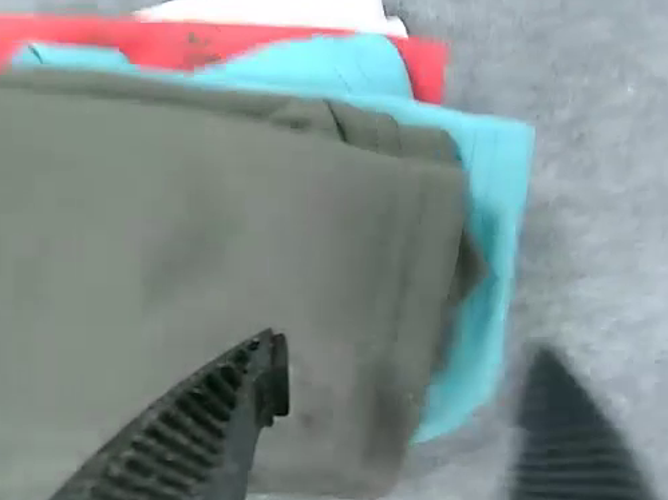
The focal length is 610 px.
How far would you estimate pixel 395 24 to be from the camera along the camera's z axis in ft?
0.877

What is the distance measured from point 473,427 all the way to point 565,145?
0.135 metres

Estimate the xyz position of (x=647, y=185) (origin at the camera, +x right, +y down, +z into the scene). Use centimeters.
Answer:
(14.4, -3.0, 28.4)

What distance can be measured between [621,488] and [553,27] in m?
0.240

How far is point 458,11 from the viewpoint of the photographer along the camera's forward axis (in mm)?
273

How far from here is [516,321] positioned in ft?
0.911

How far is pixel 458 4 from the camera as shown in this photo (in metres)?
0.273

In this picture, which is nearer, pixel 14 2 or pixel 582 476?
pixel 582 476

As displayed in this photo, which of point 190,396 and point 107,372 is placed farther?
point 107,372

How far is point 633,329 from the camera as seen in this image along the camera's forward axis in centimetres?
28.4

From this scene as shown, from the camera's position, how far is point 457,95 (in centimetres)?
27.3

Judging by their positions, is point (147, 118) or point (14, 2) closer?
point (147, 118)

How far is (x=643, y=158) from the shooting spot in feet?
0.930

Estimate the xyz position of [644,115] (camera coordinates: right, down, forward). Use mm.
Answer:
(142, -61, 283)

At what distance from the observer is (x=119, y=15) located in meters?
0.256

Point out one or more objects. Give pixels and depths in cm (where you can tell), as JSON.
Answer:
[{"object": "olive shirt", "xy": [174, 253]}, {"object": "red shirt", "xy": [107, 38], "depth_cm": 24.2}, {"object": "teal shirt", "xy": [487, 225]}]

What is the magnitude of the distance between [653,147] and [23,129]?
263mm
